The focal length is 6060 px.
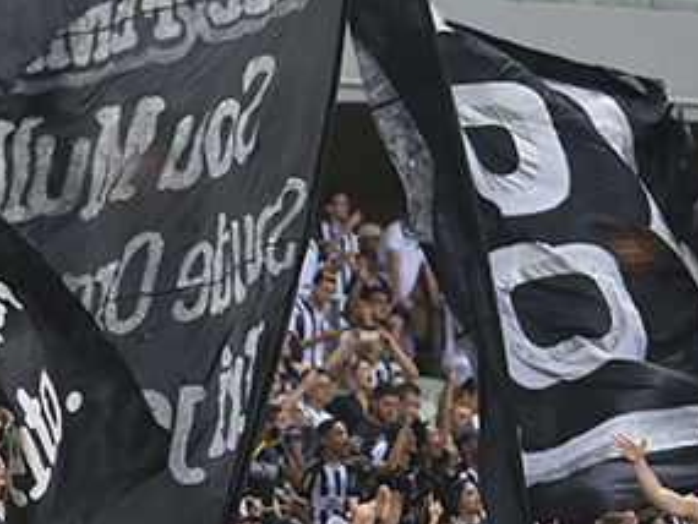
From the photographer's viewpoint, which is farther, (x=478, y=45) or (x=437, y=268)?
(x=478, y=45)

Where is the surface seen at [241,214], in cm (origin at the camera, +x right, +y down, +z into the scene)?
(-35, -16, 1975)

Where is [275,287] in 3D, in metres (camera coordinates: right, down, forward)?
(-0.24, 0.08, 19.72)

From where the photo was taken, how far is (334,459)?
34.1 m

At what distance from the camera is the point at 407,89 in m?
23.1

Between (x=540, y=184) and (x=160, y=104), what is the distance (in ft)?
26.8

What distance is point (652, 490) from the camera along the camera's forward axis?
2595 centimetres

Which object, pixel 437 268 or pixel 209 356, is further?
pixel 437 268

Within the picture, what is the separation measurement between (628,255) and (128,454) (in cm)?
915

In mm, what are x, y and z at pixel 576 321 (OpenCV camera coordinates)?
(1015, 267, 27031)

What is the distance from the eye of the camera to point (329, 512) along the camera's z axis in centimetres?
3374

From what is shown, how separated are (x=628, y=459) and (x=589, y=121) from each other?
2179 mm

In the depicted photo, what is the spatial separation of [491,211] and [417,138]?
4519 millimetres

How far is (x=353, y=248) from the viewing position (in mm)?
43355

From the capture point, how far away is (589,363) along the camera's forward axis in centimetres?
2713

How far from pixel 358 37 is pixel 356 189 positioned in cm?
2800

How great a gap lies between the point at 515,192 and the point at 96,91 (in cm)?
816

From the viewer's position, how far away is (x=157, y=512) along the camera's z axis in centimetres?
1881

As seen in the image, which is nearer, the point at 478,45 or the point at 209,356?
the point at 209,356

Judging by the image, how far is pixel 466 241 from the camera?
22546 mm

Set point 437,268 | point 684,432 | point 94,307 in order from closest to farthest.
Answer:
1. point 94,307
2. point 437,268
3. point 684,432

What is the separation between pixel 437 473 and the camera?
111 ft

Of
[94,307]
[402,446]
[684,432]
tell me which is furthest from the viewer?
[402,446]
